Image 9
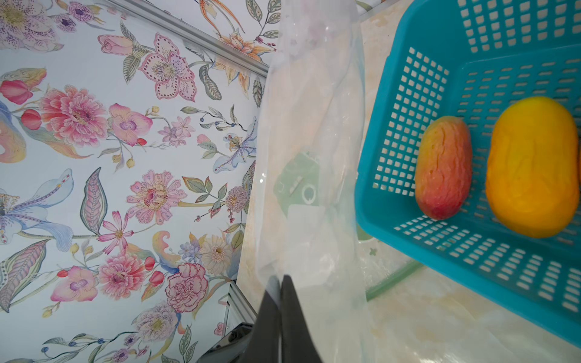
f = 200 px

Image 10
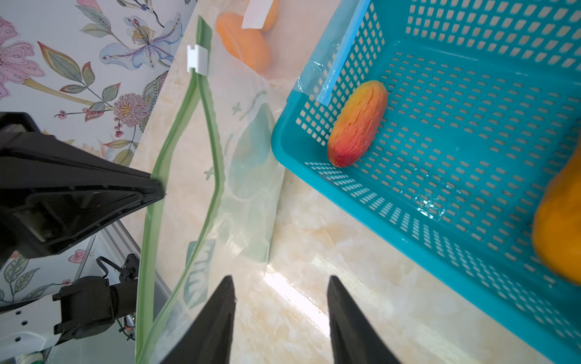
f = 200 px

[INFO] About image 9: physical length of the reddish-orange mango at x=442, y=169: 114 mm
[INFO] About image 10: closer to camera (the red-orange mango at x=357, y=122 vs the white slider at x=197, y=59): the white slider
